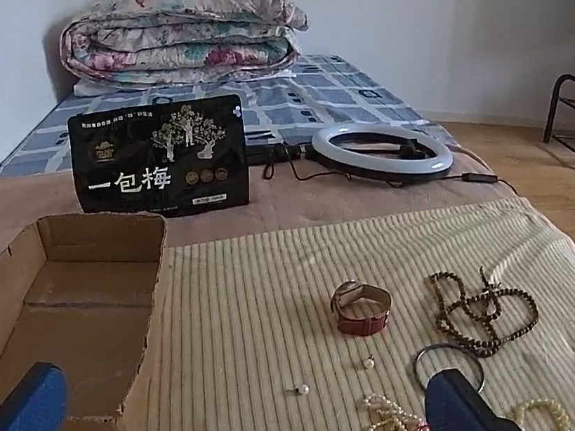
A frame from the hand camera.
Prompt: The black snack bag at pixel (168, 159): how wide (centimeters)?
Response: 15.1 centimeters.

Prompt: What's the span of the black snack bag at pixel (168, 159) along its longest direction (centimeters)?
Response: 23.5 centimeters.

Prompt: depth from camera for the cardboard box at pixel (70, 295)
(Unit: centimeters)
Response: 44.1 centimeters.

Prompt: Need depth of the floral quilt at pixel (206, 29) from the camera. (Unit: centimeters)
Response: 117.2 centimeters.

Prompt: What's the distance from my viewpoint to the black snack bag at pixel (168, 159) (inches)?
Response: 22.4 inches.

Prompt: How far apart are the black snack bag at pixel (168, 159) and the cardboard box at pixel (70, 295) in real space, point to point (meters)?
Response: 0.229 meters.

